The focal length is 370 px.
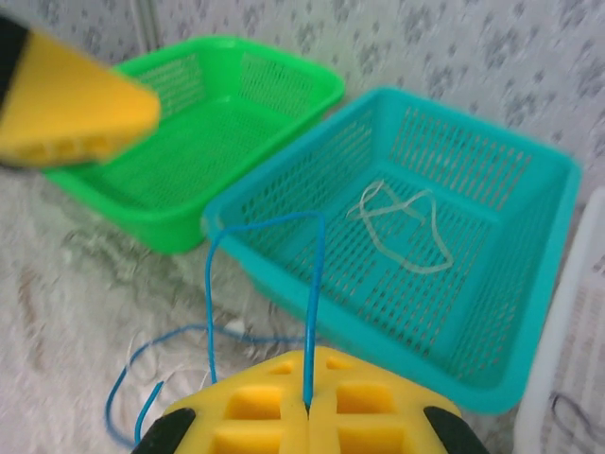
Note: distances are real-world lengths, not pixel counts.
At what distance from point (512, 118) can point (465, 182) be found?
4.98 inches

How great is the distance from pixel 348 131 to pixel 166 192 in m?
0.236

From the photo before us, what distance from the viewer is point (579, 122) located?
475mm

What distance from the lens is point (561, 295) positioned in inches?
10.86

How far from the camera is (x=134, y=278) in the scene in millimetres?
376

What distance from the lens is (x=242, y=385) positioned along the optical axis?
73 millimetres

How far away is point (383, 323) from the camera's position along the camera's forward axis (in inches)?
14.25

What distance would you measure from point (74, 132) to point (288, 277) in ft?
0.531

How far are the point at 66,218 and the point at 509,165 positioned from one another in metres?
0.528

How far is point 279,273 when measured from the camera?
10.50 inches

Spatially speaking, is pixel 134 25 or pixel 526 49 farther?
pixel 134 25

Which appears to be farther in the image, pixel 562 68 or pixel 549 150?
pixel 562 68

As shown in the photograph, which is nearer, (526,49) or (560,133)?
(526,49)

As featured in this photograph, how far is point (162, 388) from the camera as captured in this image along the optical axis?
1.001 feet

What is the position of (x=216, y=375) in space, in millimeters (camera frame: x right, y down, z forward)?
(-75, 127, 316)

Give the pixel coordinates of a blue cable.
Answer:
(313, 292)

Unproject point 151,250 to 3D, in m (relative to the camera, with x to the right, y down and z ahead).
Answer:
(-0.166, 0.025, 0.401)

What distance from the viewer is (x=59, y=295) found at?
0.355 m
